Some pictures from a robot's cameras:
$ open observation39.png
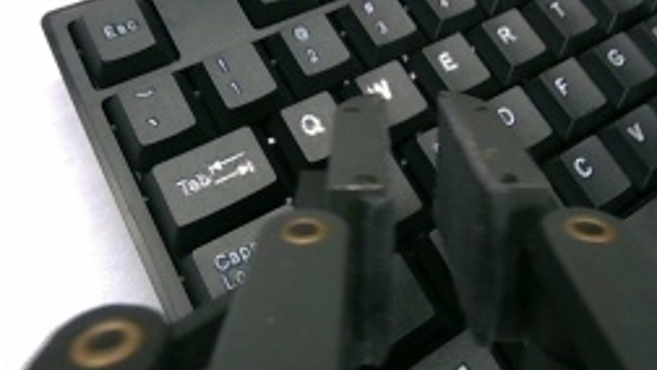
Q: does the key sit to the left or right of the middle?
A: left
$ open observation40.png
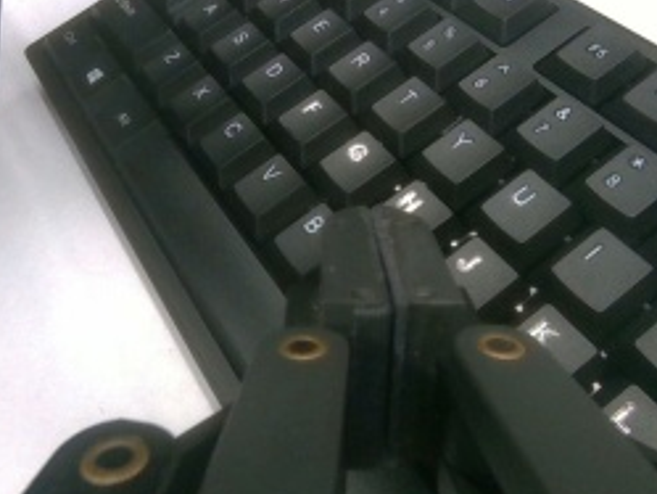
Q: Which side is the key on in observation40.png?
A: right
